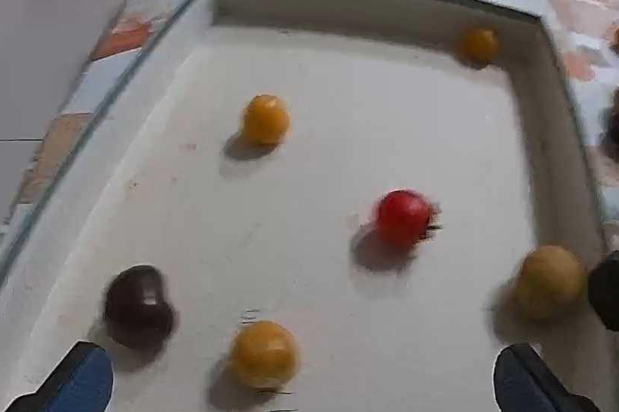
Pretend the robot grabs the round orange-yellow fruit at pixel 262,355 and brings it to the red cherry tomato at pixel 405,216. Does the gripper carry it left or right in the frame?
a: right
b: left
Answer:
a
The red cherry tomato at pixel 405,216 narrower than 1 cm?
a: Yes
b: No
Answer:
b
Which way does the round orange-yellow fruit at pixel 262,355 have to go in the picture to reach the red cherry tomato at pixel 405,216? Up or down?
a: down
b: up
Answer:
b
